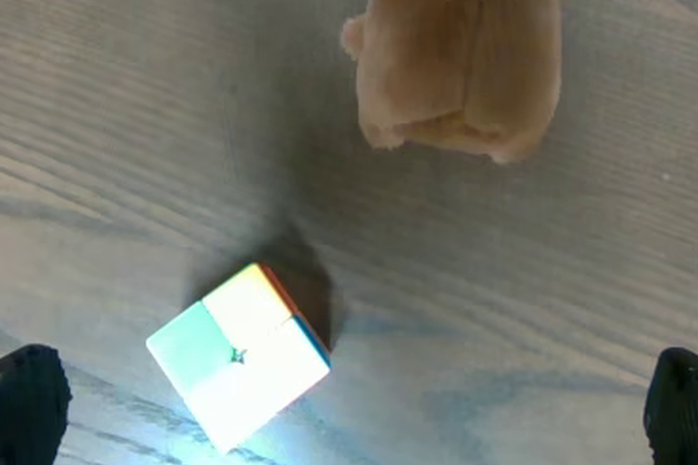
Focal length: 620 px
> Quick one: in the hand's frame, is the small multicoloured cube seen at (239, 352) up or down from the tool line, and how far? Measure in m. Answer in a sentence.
The gripper's vertical error to the small multicoloured cube seen at (239, 352), expressed in its own frame, is 0.088 metres down.
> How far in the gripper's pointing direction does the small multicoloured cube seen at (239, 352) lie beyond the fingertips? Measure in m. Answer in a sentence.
The approach depth from the fingertips to the small multicoloured cube seen at (239, 352) is about 0.100 metres.
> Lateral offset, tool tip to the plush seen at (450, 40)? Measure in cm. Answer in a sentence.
In the left-right direction, the plush seen at (450, 40) is displaced from the claw by 3.8 centimetres to the right.
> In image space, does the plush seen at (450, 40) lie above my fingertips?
Yes.
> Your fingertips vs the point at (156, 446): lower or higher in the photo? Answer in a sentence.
In the photo, the fingertips appear higher than the point at (156, 446).
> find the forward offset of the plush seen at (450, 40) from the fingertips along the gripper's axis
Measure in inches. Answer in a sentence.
Depth-wise, along the approach, the plush seen at (450, 40) lies in front of the fingers by 6.0 inches.
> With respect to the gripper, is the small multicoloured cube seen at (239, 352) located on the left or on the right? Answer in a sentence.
With the gripper as reference, the small multicoloured cube seen at (239, 352) sits to the left.
